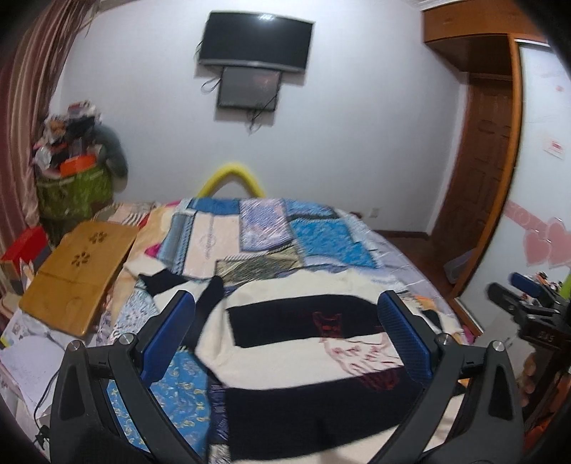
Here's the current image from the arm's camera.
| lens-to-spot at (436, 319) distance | 0.46 m |
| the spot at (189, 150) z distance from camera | 1.37 m |
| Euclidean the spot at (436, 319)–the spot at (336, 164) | 1.40 m |
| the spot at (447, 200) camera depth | 1.86 m |
